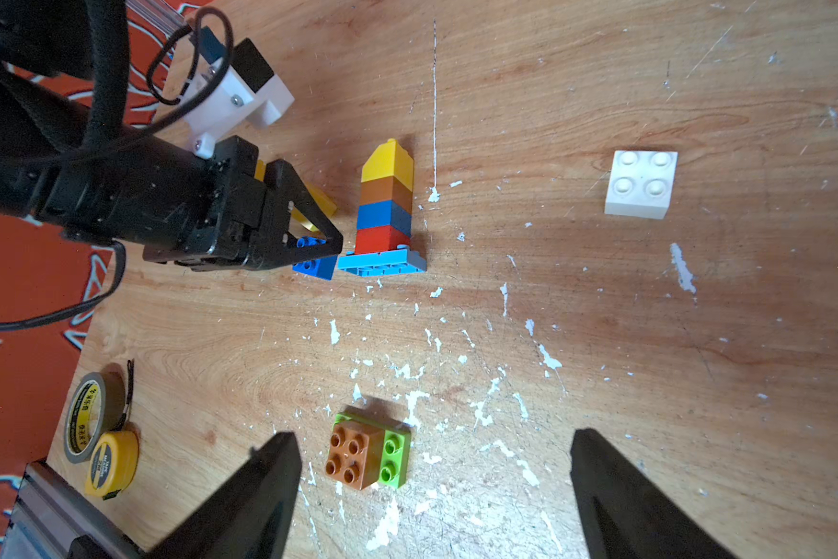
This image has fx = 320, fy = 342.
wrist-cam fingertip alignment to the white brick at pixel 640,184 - Right 0.119 m and up 0.043 m
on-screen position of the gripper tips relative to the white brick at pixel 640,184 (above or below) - Below
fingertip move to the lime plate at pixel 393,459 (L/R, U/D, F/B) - Left 0.030 m, down 0.126 m and forward 0.082 m
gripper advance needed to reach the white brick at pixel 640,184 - 0.126 m
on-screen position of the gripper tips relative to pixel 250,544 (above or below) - Above
